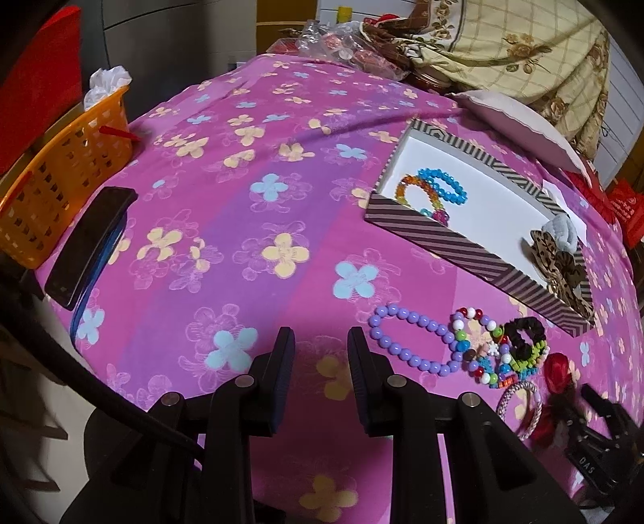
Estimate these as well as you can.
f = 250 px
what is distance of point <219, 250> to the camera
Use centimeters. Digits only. 20.3
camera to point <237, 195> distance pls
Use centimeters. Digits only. 23.7
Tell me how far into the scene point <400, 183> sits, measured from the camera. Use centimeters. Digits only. 26.0
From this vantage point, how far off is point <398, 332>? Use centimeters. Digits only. 18.2
